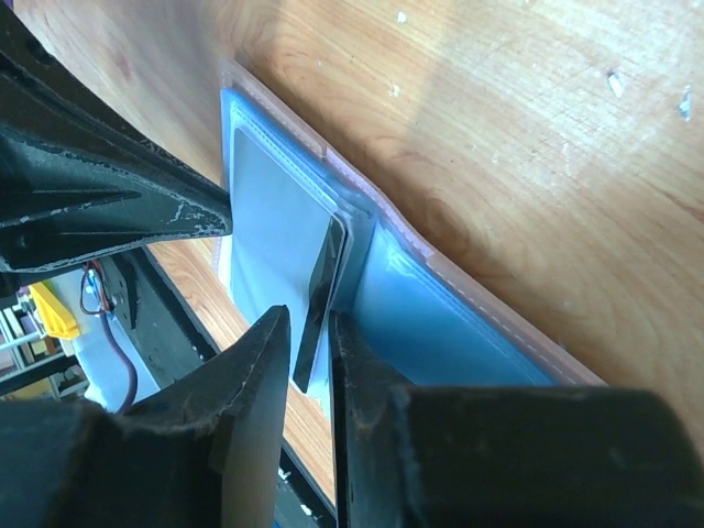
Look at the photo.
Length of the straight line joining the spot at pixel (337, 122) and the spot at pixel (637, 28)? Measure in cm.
About 7.5cm apart.

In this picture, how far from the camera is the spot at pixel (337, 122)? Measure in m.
Roughly 0.132m.

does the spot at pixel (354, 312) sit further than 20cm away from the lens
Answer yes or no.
No

